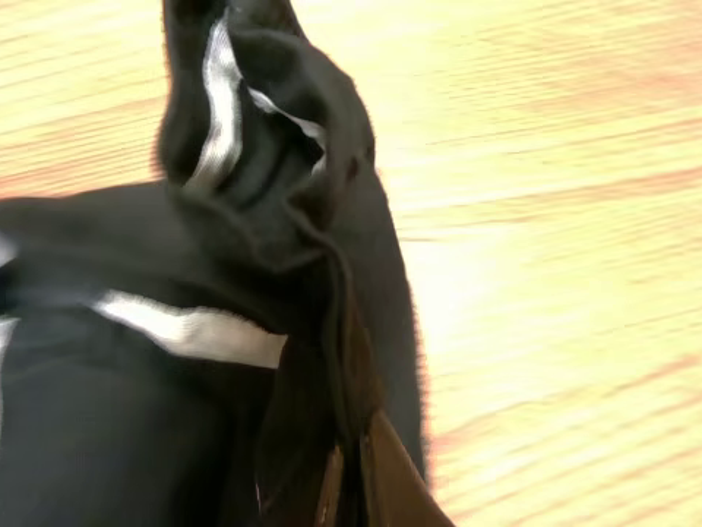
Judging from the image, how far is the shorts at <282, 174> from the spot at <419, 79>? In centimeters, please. 8.3 cm.
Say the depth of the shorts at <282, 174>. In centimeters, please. 20.8 cm.
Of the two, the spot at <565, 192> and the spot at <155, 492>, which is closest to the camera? The spot at <155, 492>.
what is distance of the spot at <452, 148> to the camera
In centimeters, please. 22.7 cm.
